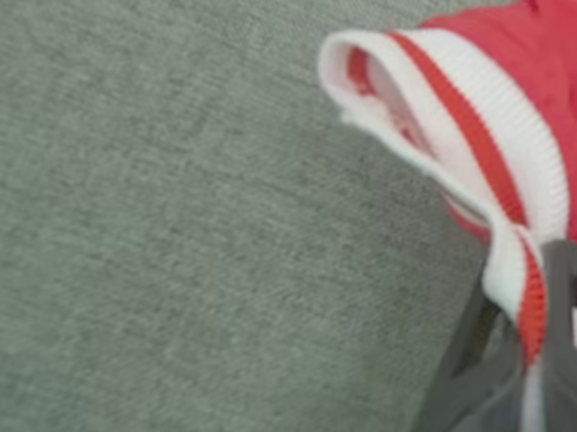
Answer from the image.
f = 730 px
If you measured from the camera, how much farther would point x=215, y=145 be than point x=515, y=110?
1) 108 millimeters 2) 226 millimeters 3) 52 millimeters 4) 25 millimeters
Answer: 4)
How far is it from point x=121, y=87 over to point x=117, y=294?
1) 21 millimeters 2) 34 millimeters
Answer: 2)
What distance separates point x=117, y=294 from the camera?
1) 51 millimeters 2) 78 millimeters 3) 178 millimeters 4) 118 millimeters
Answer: 4)
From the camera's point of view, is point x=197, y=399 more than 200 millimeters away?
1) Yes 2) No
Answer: 2)
